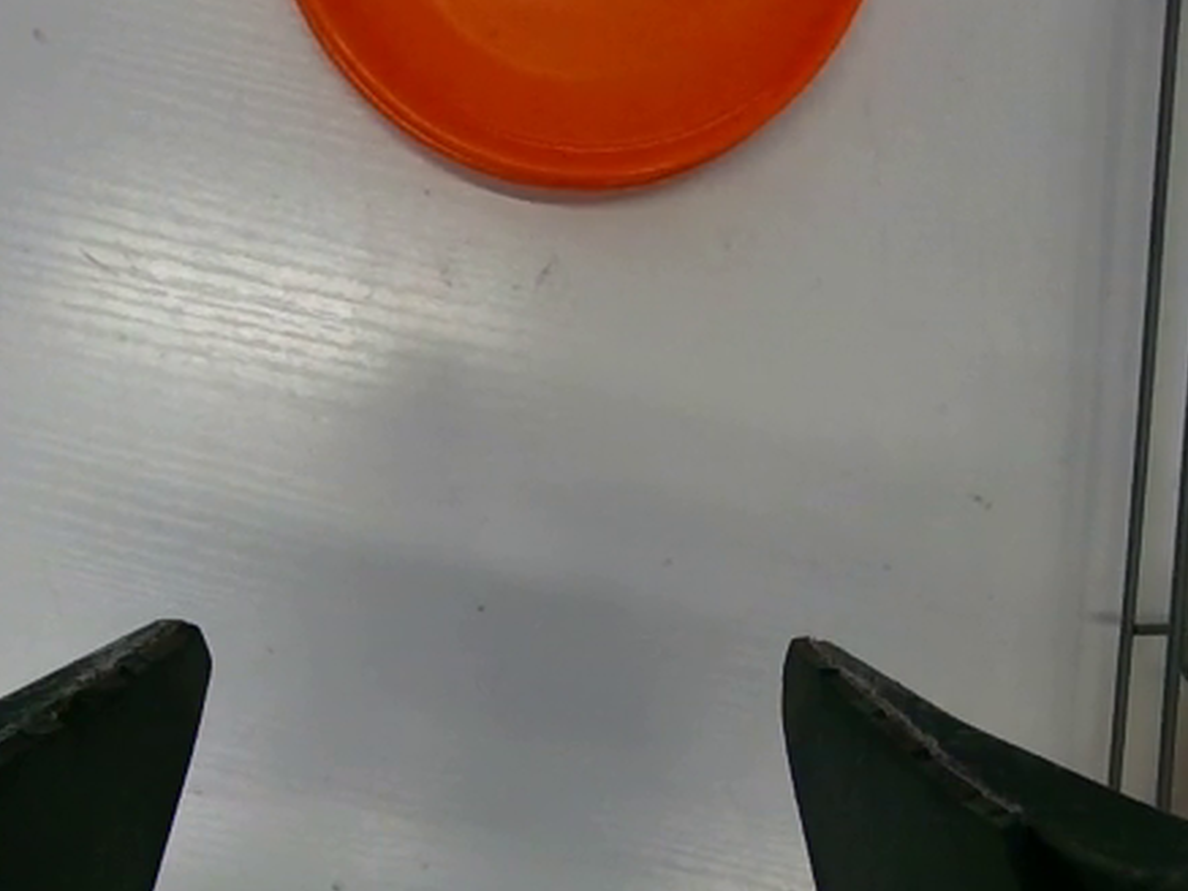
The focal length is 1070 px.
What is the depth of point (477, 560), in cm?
29.4
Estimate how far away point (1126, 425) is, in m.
0.310
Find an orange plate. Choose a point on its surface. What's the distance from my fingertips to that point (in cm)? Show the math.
Where the fingertips would meet: pixel (486, 656), depth ≈ 14.9 cm
Orange plate: pixel (569, 31), depth ≈ 27.2 cm
Ahead = object depth − fingertip depth = 27.2 − 14.9 = 12.3 cm
Right of the fingertips ≈ 1.6 cm
Down from the fingertips ≈ -14.6 cm
Distance = √(ahead² + right² + down²) = √(12.3² + 1.6² + (-14.6)²) = 19.2 cm
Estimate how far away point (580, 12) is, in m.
0.272
